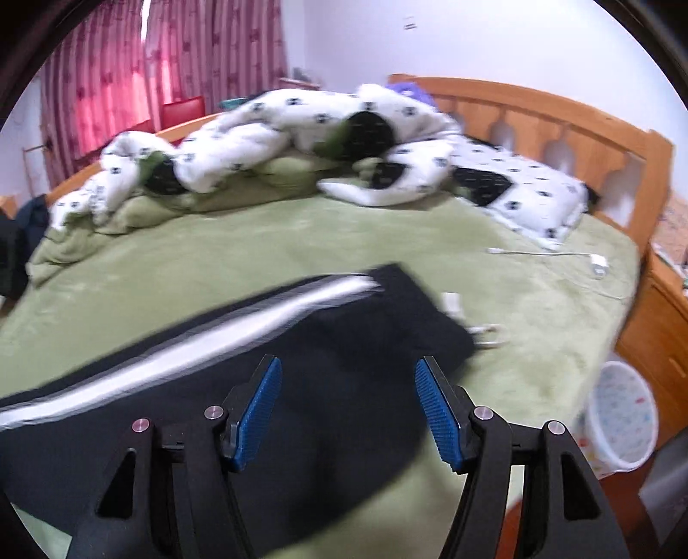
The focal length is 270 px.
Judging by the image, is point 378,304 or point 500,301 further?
point 500,301

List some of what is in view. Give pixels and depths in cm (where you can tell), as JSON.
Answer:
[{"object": "white bin", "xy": [624, 417]}, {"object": "pillow", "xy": [525, 194], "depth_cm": 49.1}, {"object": "wooden headboard", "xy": [559, 125]}]

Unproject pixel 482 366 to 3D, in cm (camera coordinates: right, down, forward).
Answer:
(14.3, 7.8, 25.0)

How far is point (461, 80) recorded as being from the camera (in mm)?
731

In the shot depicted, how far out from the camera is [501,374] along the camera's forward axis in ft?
0.784

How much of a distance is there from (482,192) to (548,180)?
0.221 meters

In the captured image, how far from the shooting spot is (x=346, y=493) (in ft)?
0.519

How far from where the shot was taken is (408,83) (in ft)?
2.976

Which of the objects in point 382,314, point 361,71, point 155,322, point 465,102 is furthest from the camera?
point 361,71

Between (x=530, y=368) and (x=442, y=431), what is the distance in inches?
9.40

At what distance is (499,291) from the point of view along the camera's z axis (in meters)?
0.338

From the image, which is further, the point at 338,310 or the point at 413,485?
the point at 338,310

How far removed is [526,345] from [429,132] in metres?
0.532

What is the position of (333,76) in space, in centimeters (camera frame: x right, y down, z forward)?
(-11.4, -157.3, 145.4)

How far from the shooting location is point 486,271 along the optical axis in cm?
37.3

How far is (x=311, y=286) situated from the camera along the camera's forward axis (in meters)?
0.293

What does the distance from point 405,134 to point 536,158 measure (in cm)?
53.6

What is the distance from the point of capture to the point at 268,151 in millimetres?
529
